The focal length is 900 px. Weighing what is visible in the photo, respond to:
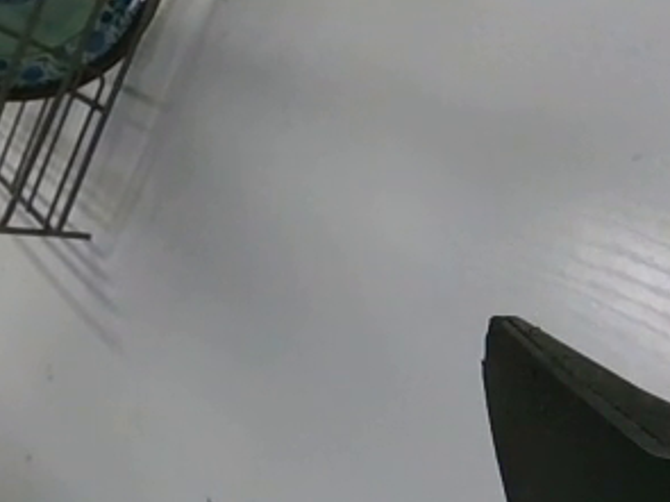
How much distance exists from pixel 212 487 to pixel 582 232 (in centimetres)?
15.7

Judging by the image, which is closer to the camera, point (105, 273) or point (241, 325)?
point (241, 325)

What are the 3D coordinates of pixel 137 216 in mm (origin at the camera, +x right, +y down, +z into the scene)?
(-90, -16, 401)

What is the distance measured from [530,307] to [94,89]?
0.311m

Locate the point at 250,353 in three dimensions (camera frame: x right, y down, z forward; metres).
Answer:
(-0.030, 0.036, 0.316)

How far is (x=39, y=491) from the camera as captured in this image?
39.8 cm

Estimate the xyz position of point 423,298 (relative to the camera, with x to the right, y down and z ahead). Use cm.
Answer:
(2.5, 1.4, 26.5)

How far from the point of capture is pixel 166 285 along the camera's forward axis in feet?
1.205

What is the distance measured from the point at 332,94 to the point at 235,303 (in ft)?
0.278

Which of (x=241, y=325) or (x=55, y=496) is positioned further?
(x=55, y=496)

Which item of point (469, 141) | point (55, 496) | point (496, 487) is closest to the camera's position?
point (496, 487)

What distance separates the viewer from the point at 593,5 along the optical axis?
0.249 metres

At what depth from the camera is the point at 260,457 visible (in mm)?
298

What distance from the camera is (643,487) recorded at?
0.091m

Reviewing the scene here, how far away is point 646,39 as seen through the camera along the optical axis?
235 millimetres

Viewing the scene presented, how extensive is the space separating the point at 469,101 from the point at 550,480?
0.172 metres

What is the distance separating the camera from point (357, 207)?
296mm

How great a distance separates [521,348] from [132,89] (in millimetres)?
346

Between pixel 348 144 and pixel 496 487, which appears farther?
pixel 348 144

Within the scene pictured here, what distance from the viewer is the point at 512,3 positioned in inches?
10.68

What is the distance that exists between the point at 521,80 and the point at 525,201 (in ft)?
0.124

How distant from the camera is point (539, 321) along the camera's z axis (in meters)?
0.235

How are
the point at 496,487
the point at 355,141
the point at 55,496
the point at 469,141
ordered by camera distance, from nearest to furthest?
the point at 496,487 → the point at 469,141 → the point at 355,141 → the point at 55,496
